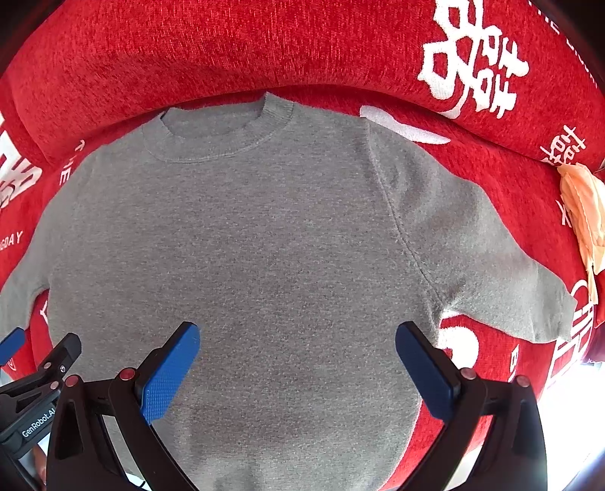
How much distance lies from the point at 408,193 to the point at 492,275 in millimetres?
120

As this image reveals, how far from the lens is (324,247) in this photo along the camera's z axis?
0.17 m

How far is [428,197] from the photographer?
186 millimetres

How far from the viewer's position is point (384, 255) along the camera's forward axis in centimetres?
17.2

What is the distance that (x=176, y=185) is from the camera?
18.5 cm

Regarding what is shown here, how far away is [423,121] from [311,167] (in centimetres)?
18.2

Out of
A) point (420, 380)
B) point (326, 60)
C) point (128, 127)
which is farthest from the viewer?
point (128, 127)

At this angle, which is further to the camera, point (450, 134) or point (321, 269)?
point (450, 134)

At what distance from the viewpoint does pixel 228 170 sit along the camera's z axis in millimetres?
189

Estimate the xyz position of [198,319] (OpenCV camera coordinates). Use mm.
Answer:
(-75, 47, 159)

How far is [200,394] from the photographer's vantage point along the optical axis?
14.4 cm

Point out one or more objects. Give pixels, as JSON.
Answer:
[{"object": "peach cloth", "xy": [582, 212]}]

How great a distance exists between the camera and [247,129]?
0.20 meters

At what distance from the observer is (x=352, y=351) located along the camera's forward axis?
156 millimetres

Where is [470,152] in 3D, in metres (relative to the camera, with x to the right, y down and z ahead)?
(0.229, -0.140, 0.226)

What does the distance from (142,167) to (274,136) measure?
141 millimetres

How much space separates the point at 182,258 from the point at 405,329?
0.16 m

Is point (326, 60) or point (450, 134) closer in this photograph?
point (326, 60)
